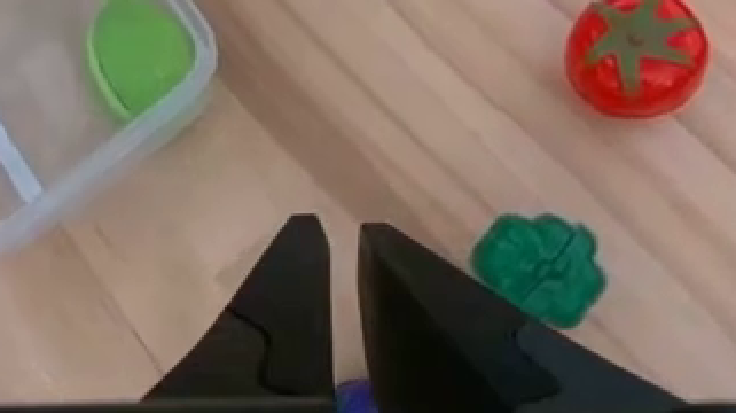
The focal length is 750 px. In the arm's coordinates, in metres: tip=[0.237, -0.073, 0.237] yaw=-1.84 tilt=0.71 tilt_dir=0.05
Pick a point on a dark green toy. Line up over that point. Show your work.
Dark green toy: pixel (535, 267)
Going straight down, the gripper lands at: (422, 330)
Offset right in the picture: about 0.045 m
Offset up in the picture: about 0.021 m
Picture right, in the arm's axes = (cos(yaw), sin(yaw)) = (cos(-1.84), sin(-1.84)) = (-0.266, -0.964)
Picture up, in the arm's axes = (-sin(yaw), cos(yaw)) = (0.964, -0.266)
Move = offset right * picture right + offset up * picture up = 0.045 * (-0.266, -0.964) + 0.021 * (0.964, -0.266) = (0.008, -0.049) m
New position = tip + move = (0.237, -0.073) + (0.008, -0.049) = (0.245, -0.122) m
Length of the move = sqrt(0.008^2 + (-0.049)^2) = 0.050 m
Lined up before the move (within 0.02 m)? 0.050 >= 0.02, so no
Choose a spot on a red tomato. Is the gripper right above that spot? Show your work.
Red tomato: pixel (638, 51)
Going straight down, the gripper lands at: (422, 330)
Offset right in the picture: about 0.095 m
Offset up in the picture: about 0.105 m
Picture right, in the arm's axes = (cos(yaw), sin(yaw)) = (cos(-1.84), sin(-1.84)) = (-0.266, -0.964)
Picture up, in the arm's axes = (-sin(yaw), cos(yaw)) = (0.964, -0.266)
Move = offset right * picture right + offset up * picture up = 0.095 * (-0.266, -0.964) + 0.105 * (0.964, -0.266) = (0.076, -0.120) m
New position = tip + move = (0.237, -0.073) + (0.076, -0.120) = (0.313, -0.193) m
Length of the move = sqrt(0.076^2 + (-0.120)^2) = 0.142 m
Lined up (within 0.02 m)? 0.142 >= 0.02, so no
